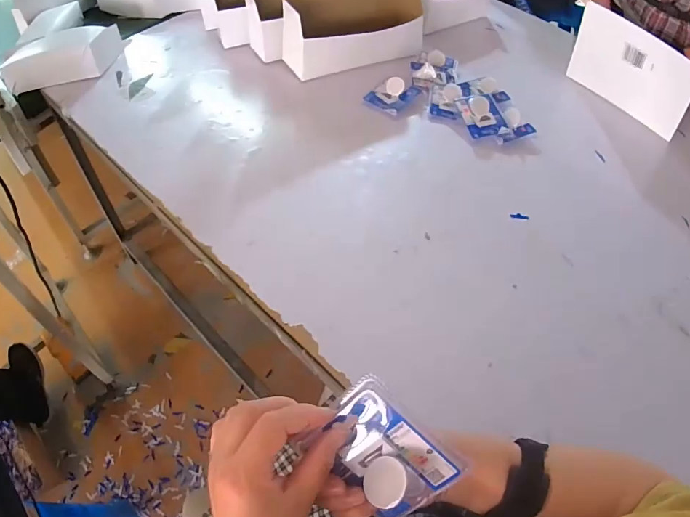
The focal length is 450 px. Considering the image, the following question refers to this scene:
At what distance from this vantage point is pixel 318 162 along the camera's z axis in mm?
687

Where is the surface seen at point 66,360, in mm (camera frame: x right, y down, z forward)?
(-796, 282, 1078)

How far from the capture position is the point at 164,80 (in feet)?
2.72

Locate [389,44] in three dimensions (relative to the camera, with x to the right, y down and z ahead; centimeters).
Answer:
(9.8, -42.7, 81.3)

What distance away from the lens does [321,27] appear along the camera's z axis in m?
0.74

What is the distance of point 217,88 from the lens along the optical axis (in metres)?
0.80

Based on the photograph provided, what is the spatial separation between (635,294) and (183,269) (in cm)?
122.3

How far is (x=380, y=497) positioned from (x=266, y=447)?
3.35 inches

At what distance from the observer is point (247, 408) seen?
0.26 meters

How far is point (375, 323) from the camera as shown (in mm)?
510

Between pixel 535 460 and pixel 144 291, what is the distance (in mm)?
1313

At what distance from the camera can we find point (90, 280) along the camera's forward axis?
54.48 inches

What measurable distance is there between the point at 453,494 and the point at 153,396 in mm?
1090

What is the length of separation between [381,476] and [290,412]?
0.07 meters

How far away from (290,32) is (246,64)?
0.14 meters

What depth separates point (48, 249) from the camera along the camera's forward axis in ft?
4.98

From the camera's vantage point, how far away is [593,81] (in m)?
0.85

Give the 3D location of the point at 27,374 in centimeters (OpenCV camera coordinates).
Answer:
(-94.5, 33.1, 105.4)
